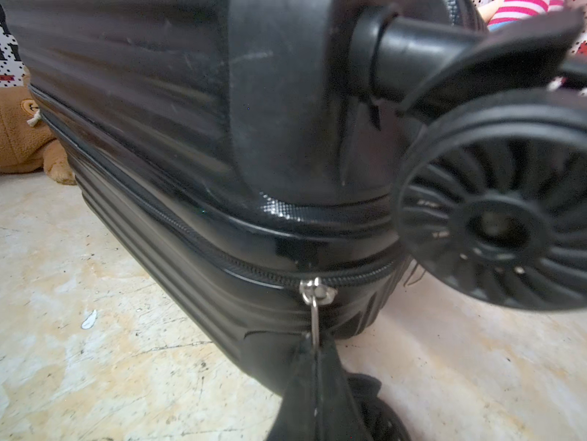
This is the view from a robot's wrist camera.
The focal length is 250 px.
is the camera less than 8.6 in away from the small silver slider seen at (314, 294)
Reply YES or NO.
YES
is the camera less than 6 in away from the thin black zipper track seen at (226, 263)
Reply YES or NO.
YES
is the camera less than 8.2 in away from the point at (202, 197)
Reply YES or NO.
YES
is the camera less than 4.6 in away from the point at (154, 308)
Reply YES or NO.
NO
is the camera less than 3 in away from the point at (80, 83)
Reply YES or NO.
NO
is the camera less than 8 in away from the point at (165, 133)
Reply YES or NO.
YES
